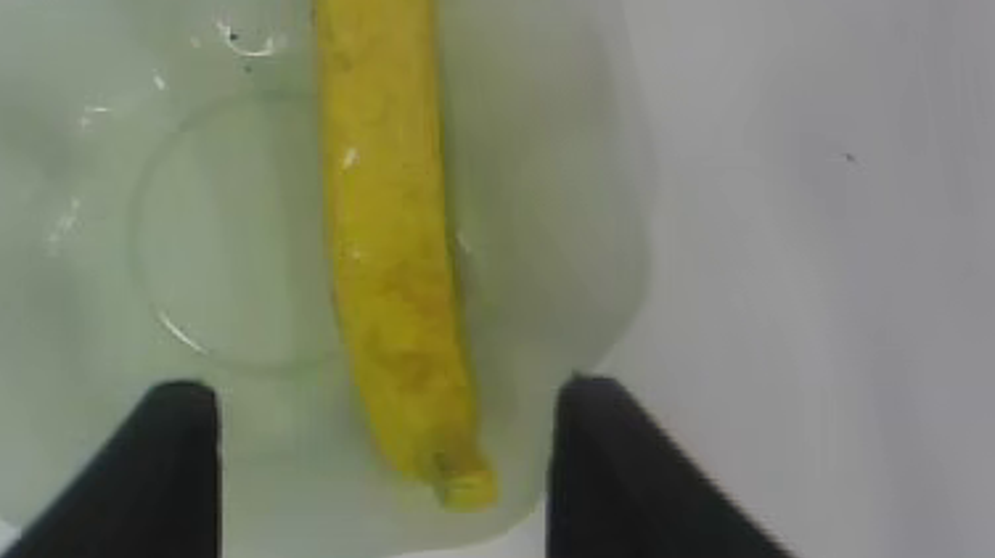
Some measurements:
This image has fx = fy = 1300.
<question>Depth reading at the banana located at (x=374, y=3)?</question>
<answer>385 mm.</answer>
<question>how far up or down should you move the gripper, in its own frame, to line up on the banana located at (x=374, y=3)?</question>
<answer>30 mm down.</answer>
